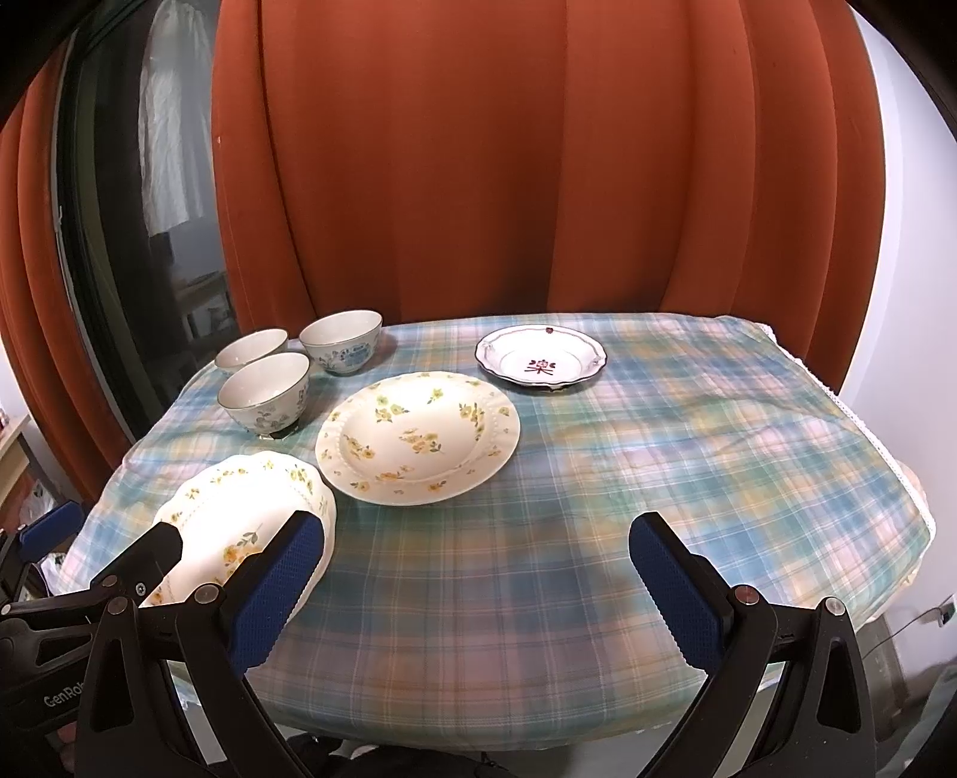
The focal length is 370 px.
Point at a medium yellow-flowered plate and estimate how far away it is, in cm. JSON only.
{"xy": [419, 437], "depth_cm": 38.6}
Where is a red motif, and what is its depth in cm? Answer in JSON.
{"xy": [542, 362], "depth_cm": 50.3}
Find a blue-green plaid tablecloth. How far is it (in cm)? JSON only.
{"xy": [688, 467], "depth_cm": 33.3}
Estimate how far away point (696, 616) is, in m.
0.063
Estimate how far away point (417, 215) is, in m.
0.528
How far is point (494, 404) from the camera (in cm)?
38.5
